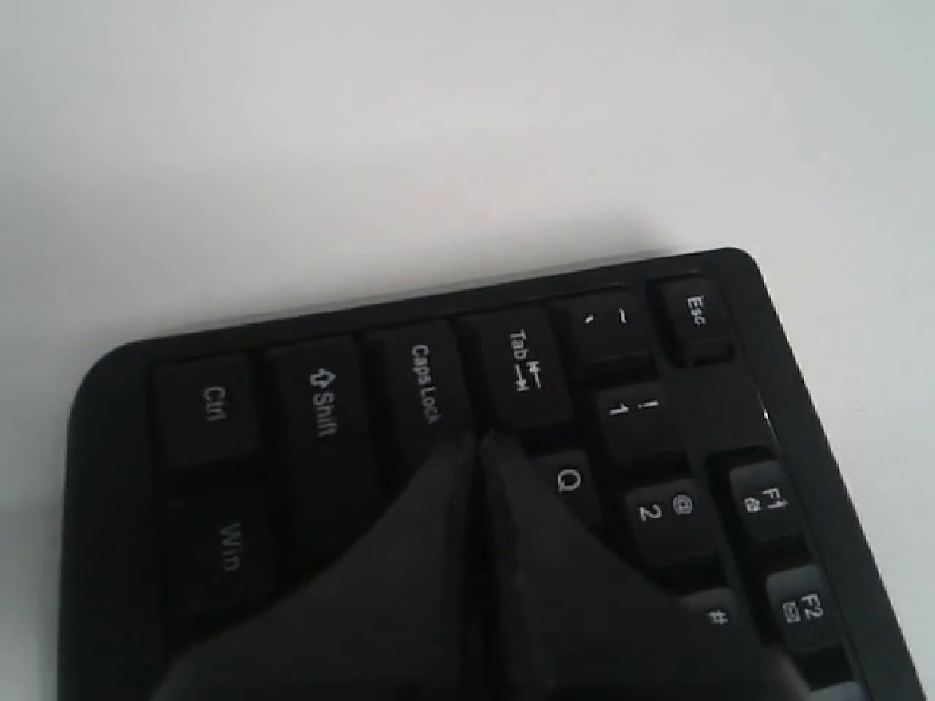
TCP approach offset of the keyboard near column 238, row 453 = 1cm.
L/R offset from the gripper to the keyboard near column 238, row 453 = Left: 4cm.
